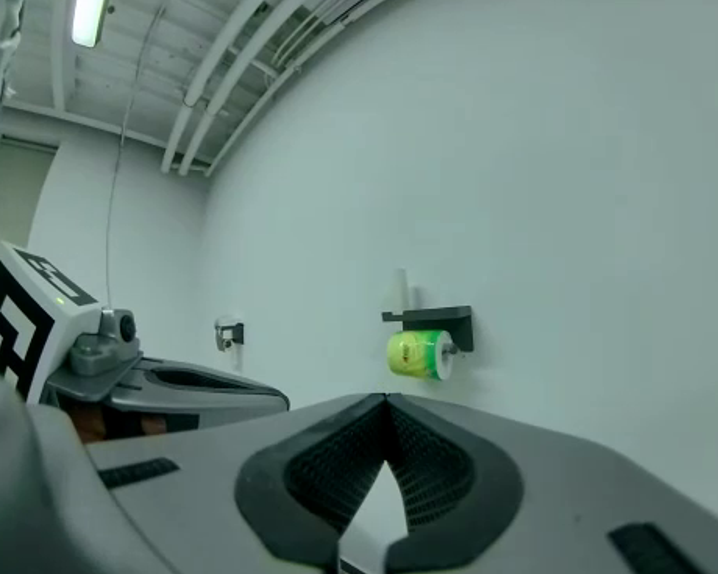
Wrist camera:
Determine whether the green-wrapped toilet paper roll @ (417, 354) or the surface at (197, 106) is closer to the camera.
green-wrapped toilet paper roll @ (417, 354)
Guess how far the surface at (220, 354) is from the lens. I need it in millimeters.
1494
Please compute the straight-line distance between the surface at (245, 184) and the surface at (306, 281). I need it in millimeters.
971
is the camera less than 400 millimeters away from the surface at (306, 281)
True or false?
False.
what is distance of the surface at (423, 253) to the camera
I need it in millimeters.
538
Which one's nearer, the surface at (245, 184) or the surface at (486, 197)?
surface at (486, 197)
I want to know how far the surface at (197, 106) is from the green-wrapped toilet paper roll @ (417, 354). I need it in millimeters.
2513
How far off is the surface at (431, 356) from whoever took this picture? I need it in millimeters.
393
